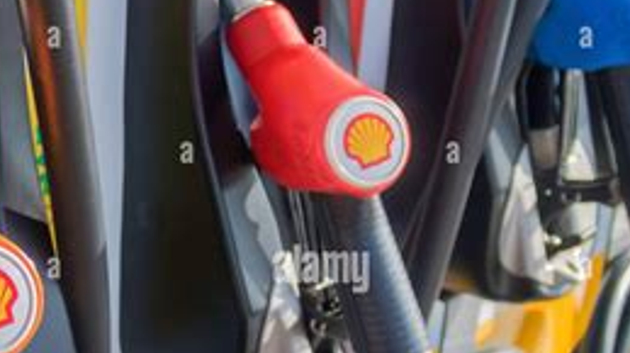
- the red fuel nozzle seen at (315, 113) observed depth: 1.31 m
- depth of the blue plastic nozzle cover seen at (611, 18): 1.59 m
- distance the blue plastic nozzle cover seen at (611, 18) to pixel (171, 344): 0.45 m
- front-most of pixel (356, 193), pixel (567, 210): pixel (356, 193)
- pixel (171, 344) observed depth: 1.50 m
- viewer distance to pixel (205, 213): 1.43 m
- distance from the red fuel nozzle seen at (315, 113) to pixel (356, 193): 0.06 m
